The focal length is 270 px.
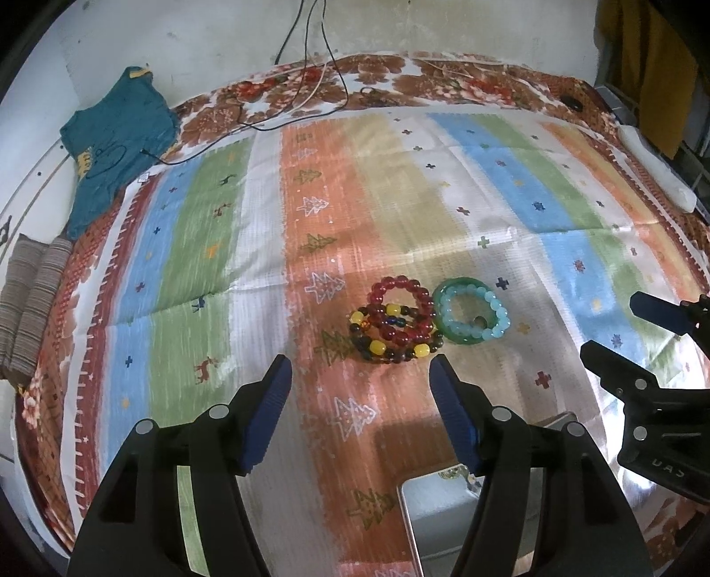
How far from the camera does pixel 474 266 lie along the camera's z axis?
0.29 metres

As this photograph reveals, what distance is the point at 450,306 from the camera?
26.8 cm

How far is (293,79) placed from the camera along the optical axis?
1.997 feet

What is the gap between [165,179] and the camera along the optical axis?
443 mm

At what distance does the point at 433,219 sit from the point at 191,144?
61.8cm

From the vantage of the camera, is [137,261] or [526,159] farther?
[526,159]

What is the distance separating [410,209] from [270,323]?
22.2 cm

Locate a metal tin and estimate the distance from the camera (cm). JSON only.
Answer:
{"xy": [410, 523], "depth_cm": 15.8}

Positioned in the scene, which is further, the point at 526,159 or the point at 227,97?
the point at 227,97

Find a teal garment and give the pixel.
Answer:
[115,138]

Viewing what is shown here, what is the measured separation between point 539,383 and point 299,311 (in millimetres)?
256

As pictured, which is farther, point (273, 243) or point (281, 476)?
point (273, 243)

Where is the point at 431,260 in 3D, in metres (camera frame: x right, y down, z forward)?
(0.080, -0.036, 0.297)

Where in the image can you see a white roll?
(656, 169)

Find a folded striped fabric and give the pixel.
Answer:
[31, 302]

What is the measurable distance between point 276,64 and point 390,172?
0.67 m

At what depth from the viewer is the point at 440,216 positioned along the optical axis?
329 millimetres

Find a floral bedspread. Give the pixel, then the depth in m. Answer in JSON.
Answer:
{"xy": [399, 76], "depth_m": 0.589}

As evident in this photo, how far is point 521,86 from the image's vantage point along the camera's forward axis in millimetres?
578

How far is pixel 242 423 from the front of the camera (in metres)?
0.07

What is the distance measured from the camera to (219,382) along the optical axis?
0.23 metres

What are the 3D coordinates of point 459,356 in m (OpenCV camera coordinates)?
(0.095, 0.061, 0.243)

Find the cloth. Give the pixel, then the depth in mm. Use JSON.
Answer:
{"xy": [399, 199], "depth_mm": 350}
